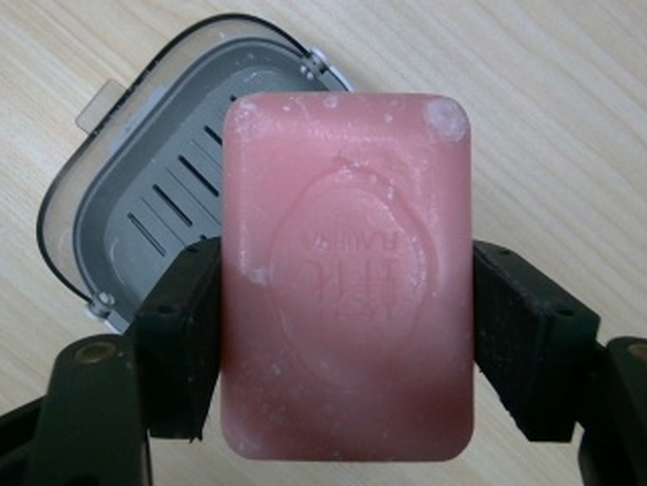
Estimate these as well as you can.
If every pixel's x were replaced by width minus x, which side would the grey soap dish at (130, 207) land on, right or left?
right

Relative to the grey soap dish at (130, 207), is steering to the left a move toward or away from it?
toward

